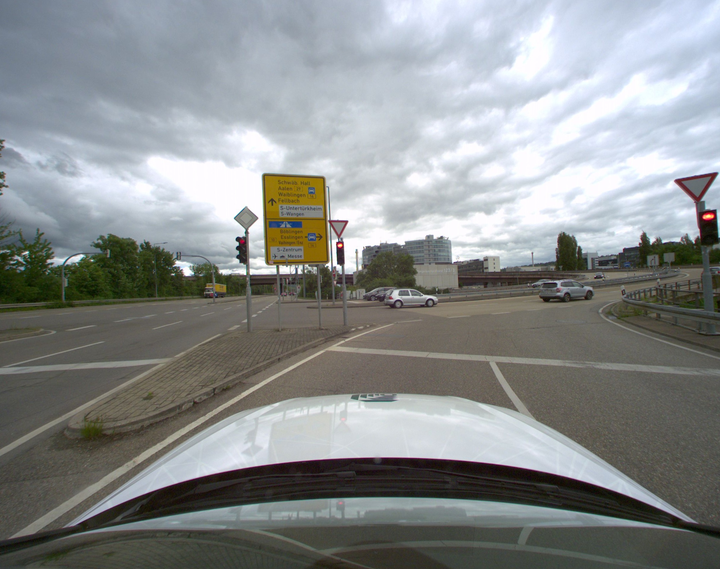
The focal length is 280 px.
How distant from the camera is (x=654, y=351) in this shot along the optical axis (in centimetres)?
597

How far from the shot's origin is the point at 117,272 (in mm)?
45716

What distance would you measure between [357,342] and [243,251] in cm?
512

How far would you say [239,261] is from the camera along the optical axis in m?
9.73

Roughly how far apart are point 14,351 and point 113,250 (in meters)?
43.7

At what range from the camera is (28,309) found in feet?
89.5

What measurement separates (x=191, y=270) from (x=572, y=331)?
296 ft

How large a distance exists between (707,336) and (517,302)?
16.2 metres

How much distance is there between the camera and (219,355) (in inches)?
240

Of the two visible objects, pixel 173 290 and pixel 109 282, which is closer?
pixel 109 282

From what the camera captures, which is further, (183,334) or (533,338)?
(183,334)

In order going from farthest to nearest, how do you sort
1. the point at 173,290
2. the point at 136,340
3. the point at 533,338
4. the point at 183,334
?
the point at 173,290 > the point at 183,334 > the point at 136,340 > the point at 533,338

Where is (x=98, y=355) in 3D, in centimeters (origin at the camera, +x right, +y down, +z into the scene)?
(-636, 169, 707)

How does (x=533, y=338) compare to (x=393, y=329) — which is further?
(x=393, y=329)

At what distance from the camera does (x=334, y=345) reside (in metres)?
7.49

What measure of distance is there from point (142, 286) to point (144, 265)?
3743 mm

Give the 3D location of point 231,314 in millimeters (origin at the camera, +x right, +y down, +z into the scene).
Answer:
(-8637, 1999, 19236)

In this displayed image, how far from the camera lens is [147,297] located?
54580mm

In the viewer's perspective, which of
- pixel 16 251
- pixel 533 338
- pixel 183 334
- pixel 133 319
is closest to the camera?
pixel 533 338

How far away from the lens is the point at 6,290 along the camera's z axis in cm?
2618

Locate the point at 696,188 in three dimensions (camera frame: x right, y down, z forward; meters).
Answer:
(9.28, -2.62, 7.42)

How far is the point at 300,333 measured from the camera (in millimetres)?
9434

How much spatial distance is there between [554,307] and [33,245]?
45418 millimetres
